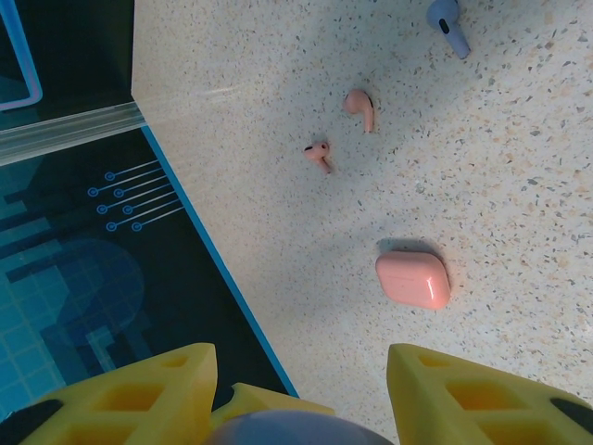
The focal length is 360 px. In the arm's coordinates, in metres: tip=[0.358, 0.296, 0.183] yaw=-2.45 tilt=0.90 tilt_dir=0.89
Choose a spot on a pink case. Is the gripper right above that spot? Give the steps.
Pink case: at (413, 279)
Spot straight below the gripper: (565, 169)
Offset right in the image ≈ -0.057 m
Offset up in the image ≈ -0.103 m
Image right, in the arm's axes = (cos(yaw), sin(yaw)) = (cos(-2.45), sin(-2.45)) = (-0.770, -0.638)
Image up, in the arm's axes = (-sin(yaw), cos(yaw)) = (0.638, -0.770)
Move = offset right × image right + offset up × image up = -0.057 × (-0.770, -0.638) + (-0.103) × (0.638, -0.770) = (-0.022, 0.116) m
New position = tip + move = (0.358, 0.296) + (-0.022, 0.116) = (0.336, 0.412) m
Distance to move = √((-0.022)² + 0.116²) = 0.118 m
Lined up (within 0.02 m)? 0.118 ≥ 0.02, so no
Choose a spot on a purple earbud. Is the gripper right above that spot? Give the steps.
Purple earbud: at (449, 23)
Spot straight below the gripper: (565, 169)
Offset right in the image ≈ -0.072 m
Offset up in the image ≈ 0.061 m
Image right, in the arm's axes = (cos(yaw), sin(yaw)) = (cos(-2.45), sin(-2.45)) = (-0.770, -0.638)
Image up, in the arm's axes = (-sin(yaw), cos(yaw)) = (0.638, -0.770)
Move = offset right × image right + offset up × image up = -0.072 × (-0.770, -0.638) + 0.061 × (0.638, -0.770) = (0.094, -0.001) m
New position = tip + move = (0.358, 0.296) + (0.094, -0.001) = (0.452, 0.295) m
Distance to move = √(0.094² + (-0.001)²) = 0.094 m
Lined up (within 0.02 m)? 0.094 ≥ 0.02, so no
